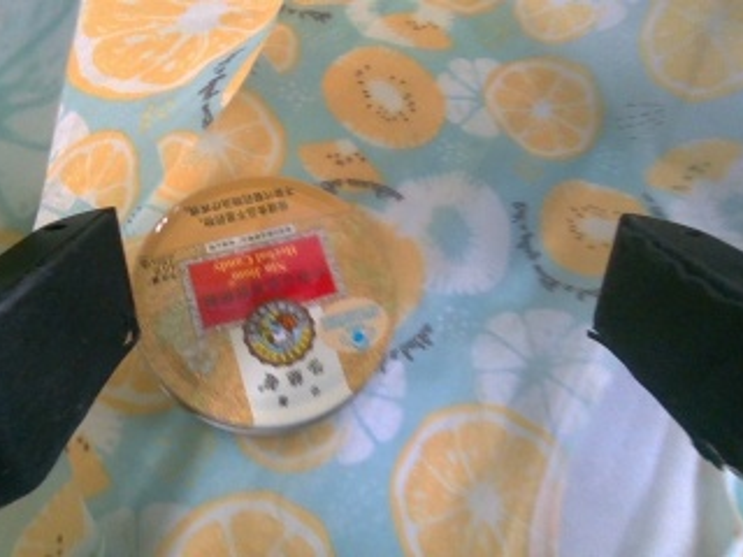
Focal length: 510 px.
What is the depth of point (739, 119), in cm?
17.4
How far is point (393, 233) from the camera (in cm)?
17.1
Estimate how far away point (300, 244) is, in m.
0.139
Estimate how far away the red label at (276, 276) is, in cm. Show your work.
Actual size ~ 3.6 cm
Opposite edges: (195, 297), (328, 264)
Apparent size = sqrt((328 - 195)**2 + (297 - 264)**2) = 137 px
Distance from the camera = focal length * actual size / apparent size = 510 * 3.6 / 137 = 13.4 cm
